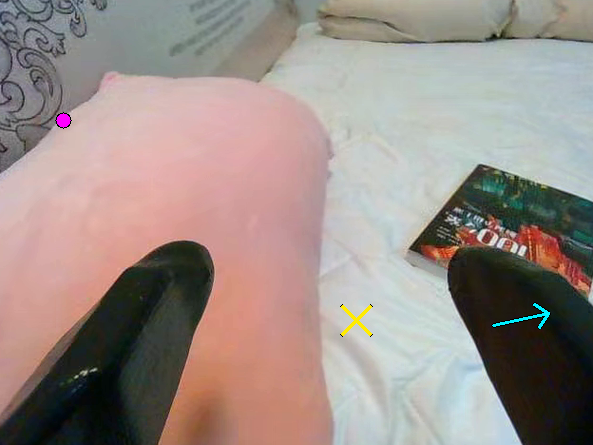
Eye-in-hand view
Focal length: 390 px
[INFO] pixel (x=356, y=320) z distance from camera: 321 millimetres
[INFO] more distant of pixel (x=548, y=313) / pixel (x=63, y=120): pixel (x=63, y=120)
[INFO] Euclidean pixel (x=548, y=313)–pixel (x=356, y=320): 264 millimetres
